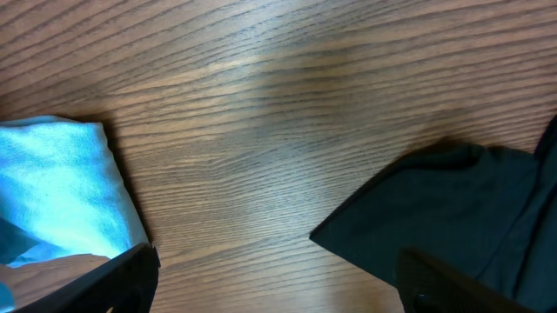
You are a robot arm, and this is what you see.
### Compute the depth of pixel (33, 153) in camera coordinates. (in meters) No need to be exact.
0.20

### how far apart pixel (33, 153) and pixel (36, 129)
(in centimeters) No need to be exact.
2

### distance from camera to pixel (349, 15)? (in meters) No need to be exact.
0.18

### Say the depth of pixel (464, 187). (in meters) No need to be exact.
0.22

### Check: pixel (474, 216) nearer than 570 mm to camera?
Yes

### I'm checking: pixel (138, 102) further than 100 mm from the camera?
Yes

